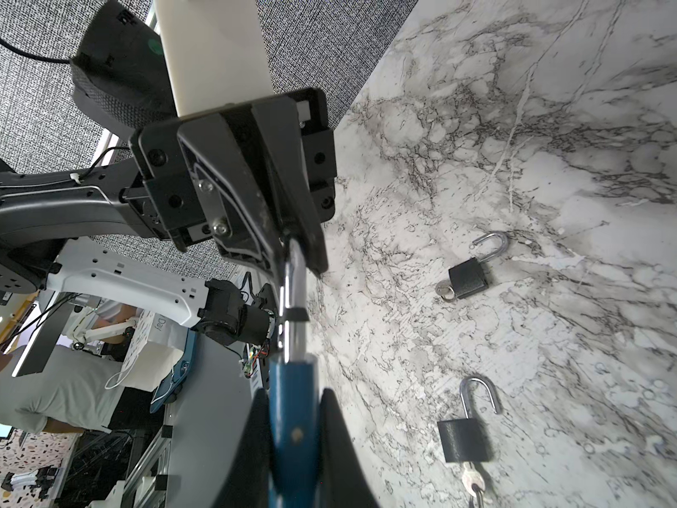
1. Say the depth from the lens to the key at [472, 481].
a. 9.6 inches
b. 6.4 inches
a
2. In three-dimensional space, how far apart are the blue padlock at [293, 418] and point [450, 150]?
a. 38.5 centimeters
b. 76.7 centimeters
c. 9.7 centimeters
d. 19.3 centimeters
a
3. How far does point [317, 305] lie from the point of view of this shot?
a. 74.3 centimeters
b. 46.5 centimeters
b
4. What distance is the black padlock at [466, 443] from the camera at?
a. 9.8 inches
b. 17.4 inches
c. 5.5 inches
a
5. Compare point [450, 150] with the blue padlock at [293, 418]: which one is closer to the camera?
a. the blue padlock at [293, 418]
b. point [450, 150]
a
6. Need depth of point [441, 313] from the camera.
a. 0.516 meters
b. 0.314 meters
b
